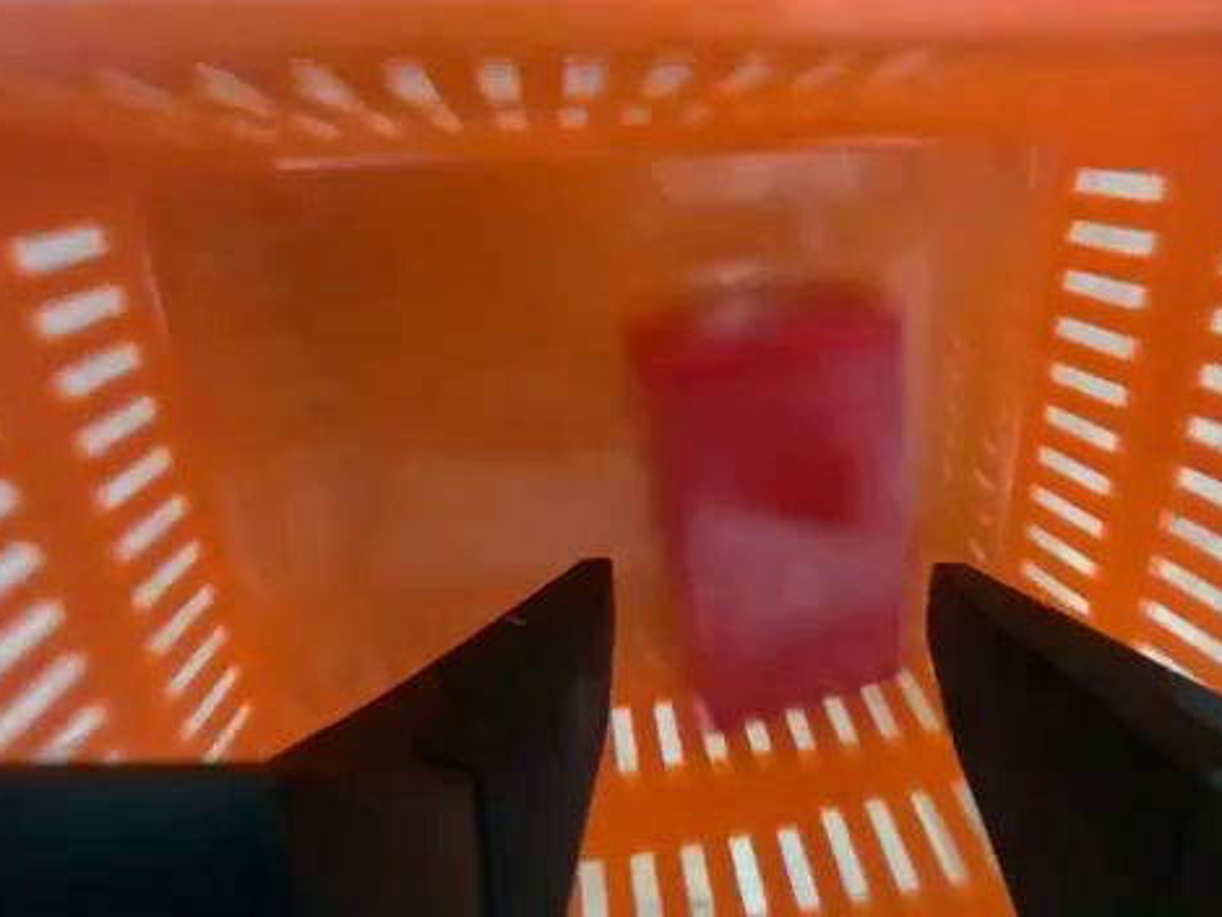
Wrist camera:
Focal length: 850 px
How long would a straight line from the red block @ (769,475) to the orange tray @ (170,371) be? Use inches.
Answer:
3.2 in.
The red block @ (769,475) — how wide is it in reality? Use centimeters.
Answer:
3.8 cm.
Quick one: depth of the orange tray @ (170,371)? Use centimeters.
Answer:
11.1 cm.
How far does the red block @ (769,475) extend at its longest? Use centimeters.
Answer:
6.6 cm.
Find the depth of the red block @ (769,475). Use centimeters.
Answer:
12.2 cm.
